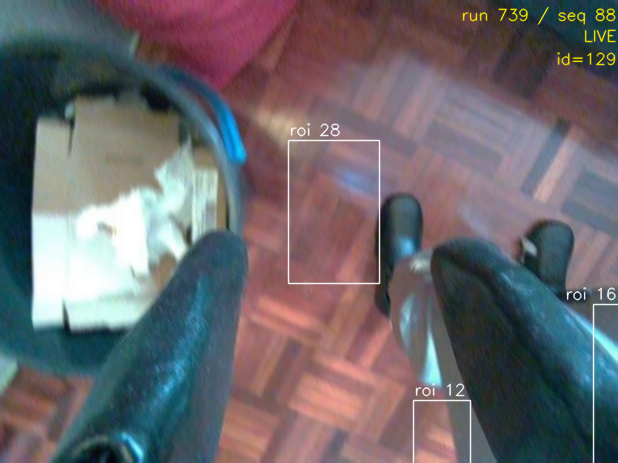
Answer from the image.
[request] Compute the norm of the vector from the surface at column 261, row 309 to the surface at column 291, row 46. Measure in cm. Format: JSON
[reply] {"result_cm": 43.5}
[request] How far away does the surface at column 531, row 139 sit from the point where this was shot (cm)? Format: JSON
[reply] {"result_cm": 60.0}
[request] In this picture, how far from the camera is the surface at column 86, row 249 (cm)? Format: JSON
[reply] {"result_cm": 44.8}
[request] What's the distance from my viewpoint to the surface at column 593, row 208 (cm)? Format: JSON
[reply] {"result_cm": 60.9}
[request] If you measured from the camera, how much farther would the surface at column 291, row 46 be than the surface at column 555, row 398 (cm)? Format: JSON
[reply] {"result_cm": 54.7}
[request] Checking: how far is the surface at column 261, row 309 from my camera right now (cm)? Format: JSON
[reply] {"result_cm": 67.8}
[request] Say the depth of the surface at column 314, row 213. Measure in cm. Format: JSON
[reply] {"result_cm": 64.3}
